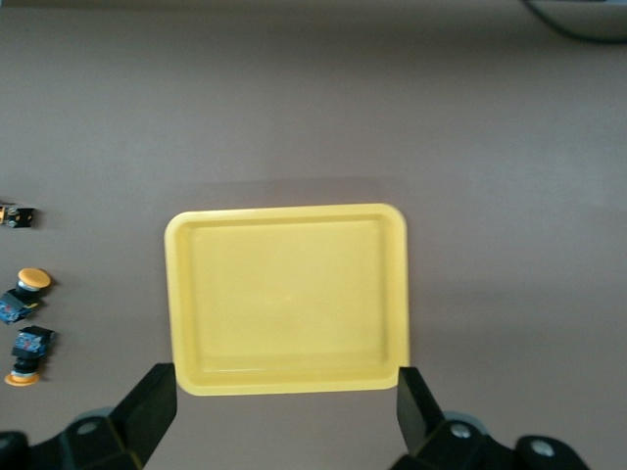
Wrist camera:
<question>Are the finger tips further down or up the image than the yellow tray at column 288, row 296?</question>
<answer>down</answer>
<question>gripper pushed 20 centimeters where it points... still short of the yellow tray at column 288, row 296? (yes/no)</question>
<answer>yes</answer>
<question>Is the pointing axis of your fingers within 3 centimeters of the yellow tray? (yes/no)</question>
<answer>no</answer>
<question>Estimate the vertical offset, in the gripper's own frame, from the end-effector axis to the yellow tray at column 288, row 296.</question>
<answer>7.3 centimeters down</answer>
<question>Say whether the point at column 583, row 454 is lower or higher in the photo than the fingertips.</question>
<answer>lower</answer>
